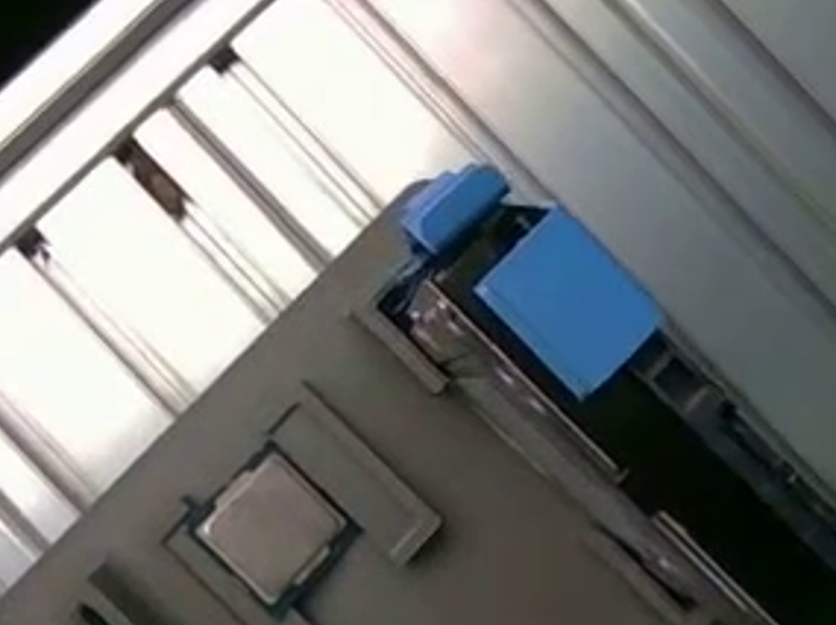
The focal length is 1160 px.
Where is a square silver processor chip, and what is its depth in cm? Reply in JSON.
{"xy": [274, 529], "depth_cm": 33.0}
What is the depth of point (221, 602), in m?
0.327
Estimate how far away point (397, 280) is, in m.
0.307
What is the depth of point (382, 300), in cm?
30.7
